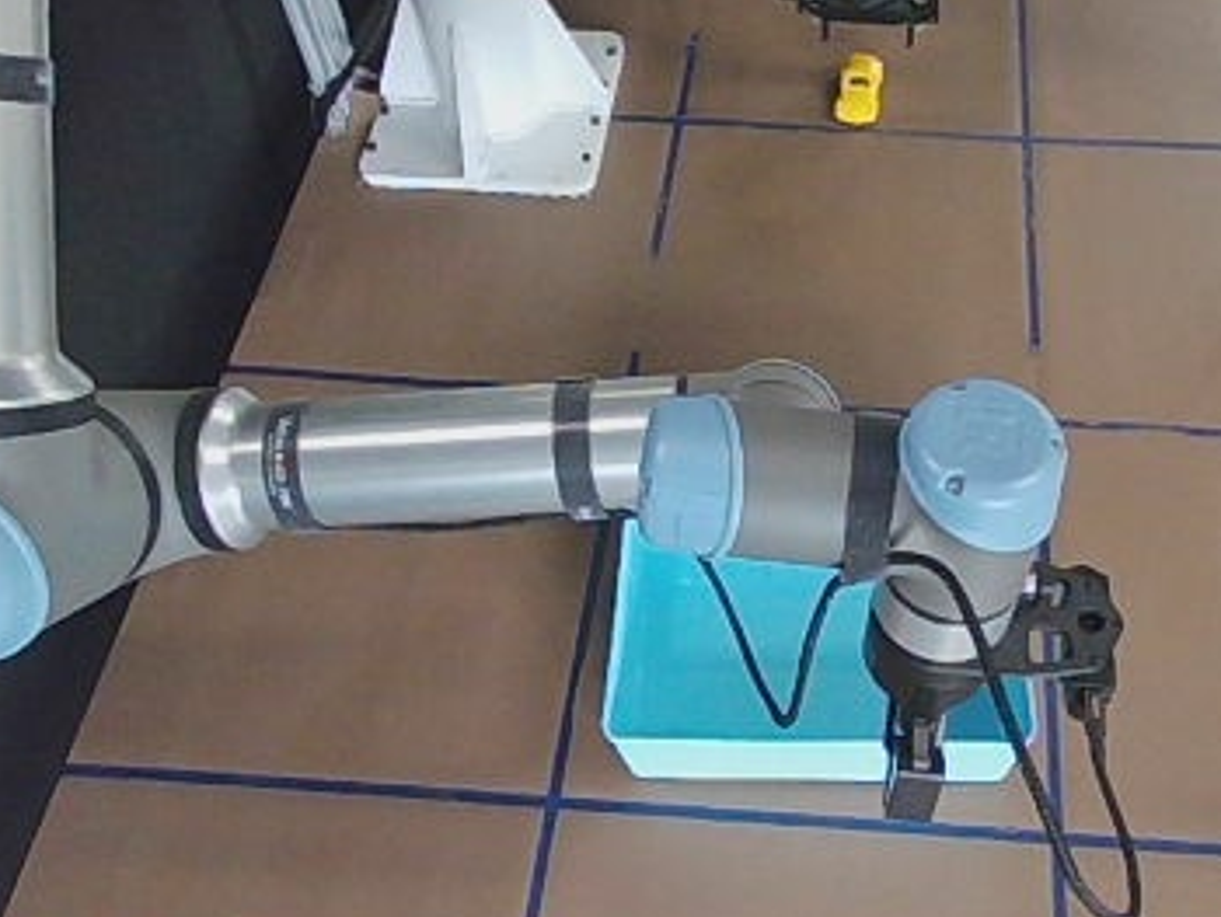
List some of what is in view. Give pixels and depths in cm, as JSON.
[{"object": "turquoise plastic bin", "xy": [720, 671], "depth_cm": 107.3}]
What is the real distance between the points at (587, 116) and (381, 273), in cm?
29.9
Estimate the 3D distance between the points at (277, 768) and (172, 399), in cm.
43.0
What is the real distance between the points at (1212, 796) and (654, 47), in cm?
106.1
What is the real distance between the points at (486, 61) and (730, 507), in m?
0.934
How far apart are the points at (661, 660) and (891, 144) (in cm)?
67.7
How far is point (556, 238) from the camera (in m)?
1.378
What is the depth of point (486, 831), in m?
1.009
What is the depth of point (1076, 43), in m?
1.564
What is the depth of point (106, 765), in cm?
104.0
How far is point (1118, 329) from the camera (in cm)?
130.5
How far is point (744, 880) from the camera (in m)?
0.988
